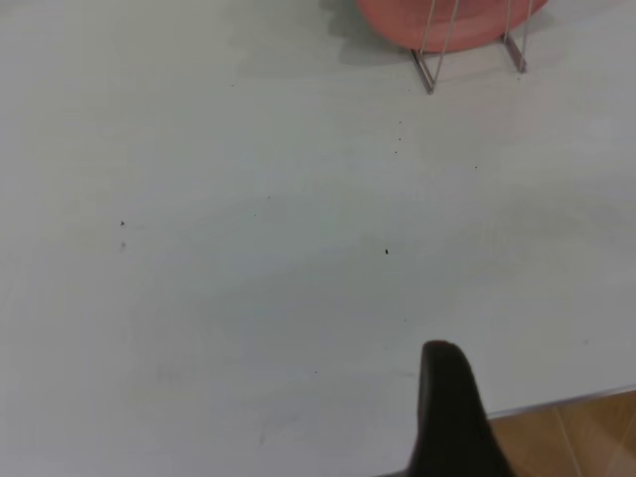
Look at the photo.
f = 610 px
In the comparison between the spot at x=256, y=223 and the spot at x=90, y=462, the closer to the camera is the spot at x=90, y=462.
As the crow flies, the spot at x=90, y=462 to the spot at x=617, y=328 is 381 mm.
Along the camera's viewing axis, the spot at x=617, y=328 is 440 mm out.
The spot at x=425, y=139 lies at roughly 526 mm from the camera.
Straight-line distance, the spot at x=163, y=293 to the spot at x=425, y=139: 254 mm.
